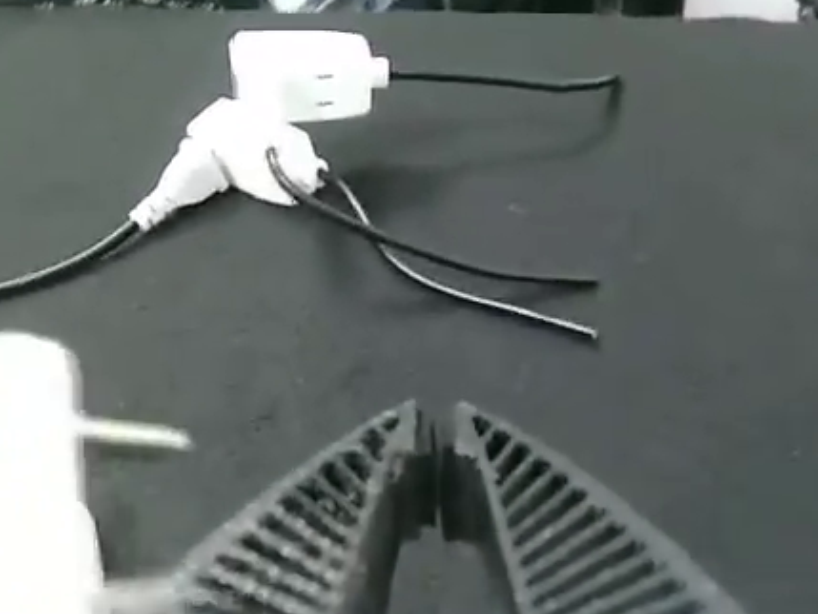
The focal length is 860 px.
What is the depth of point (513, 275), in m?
0.288
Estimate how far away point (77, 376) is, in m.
0.275
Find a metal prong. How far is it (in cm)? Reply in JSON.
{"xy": [157, 439], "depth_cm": 25.7}
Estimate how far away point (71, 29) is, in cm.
41.8
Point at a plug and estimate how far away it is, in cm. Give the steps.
Pixel: (306, 77)
Edges: (231, 76), (388, 76)
Size in pixels = 388 - 231 = 157 px
True size ≈ 5.8 cm
Distance from the camera = focal length × true size / size in pixels = 860 × 5.8 / 157 = 31.8 cm
